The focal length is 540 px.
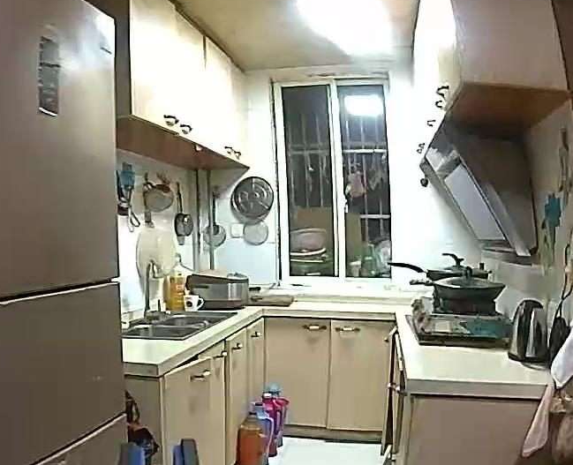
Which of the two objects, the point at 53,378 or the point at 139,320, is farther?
the point at 139,320

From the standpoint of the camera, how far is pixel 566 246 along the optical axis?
1656 millimetres

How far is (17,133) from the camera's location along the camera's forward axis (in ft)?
3.109

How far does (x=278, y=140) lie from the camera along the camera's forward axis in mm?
3634

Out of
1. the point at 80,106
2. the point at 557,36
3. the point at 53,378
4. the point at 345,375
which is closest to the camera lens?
the point at 53,378

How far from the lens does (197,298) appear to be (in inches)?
119.74

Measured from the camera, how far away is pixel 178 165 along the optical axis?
3272 mm

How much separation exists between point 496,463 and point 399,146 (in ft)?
7.855

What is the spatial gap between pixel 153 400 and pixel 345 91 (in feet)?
8.494

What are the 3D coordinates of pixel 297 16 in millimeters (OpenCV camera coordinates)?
(103, -1135, 2702)

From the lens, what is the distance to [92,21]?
1200mm

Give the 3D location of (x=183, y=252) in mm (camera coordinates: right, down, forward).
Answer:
(-631, 123, 3289)

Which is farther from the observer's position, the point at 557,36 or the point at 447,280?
the point at 447,280

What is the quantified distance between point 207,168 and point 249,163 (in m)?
0.284

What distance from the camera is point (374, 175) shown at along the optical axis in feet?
11.866

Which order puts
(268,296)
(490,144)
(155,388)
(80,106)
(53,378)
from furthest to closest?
1. (268,296)
2. (490,144)
3. (155,388)
4. (80,106)
5. (53,378)

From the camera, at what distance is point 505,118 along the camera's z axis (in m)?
1.943

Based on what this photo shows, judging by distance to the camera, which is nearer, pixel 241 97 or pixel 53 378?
pixel 53 378

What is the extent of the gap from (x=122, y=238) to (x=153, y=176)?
0.491 metres

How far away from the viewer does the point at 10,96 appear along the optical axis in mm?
927

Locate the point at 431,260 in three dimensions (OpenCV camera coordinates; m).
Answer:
(0.931, 0.152, 3.394)

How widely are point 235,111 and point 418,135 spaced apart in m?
1.181

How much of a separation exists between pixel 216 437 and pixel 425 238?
6.195ft
